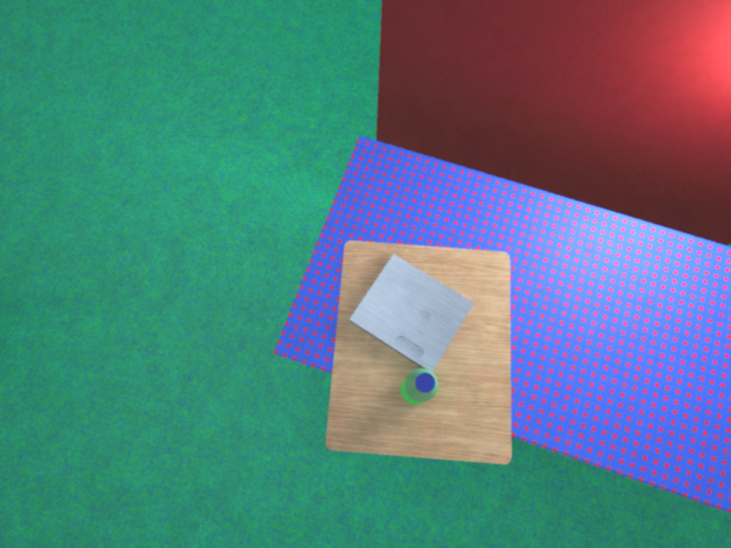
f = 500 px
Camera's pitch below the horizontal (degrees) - 73 degrees
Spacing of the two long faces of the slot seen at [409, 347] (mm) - 23 millimetres
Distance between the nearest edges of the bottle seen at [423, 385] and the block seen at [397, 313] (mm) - 14 millimetres
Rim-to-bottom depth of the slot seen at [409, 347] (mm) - 7 millimetres
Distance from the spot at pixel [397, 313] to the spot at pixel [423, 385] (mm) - 209 millimetres
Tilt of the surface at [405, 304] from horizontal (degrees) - 0 degrees
